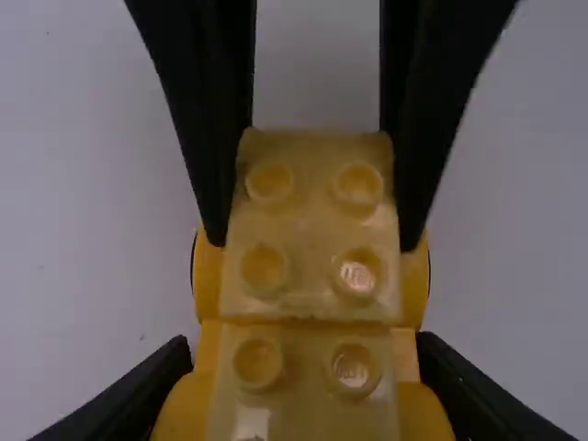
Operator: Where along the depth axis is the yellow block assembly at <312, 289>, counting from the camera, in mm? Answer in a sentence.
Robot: The yellow block assembly at <312, 289> appears at a camera distance of 66 mm.
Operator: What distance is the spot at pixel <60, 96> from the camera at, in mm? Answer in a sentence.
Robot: The spot at pixel <60, 96> sits 158 mm from the camera.
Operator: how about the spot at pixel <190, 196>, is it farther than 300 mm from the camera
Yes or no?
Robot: no
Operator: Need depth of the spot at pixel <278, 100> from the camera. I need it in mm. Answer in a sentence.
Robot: The spot at pixel <278, 100> is at a depth of 157 mm.
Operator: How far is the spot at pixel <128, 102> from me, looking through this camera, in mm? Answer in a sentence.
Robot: The spot at pixel <128, 102> has a depth from the camera of 156 mm.
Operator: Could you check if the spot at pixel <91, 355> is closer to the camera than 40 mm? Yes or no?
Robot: no
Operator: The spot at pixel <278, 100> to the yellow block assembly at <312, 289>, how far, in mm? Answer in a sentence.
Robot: The direct distance between the spot at pixel <278, 100> and the yellow block assembly at <312, 289> works out to 113 mm.
